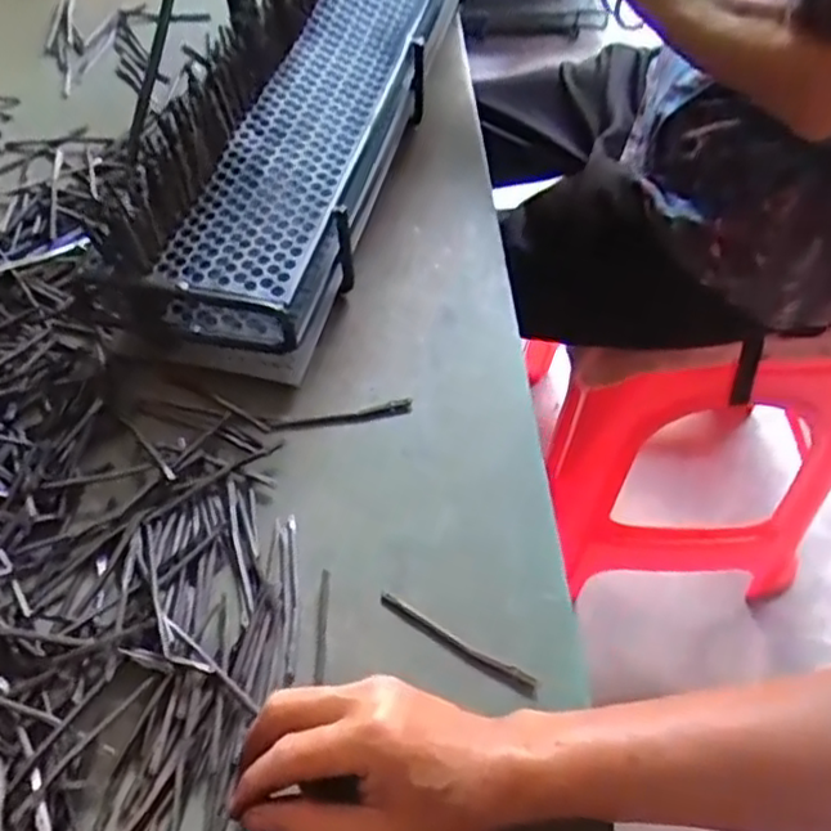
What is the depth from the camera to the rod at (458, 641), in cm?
43.8
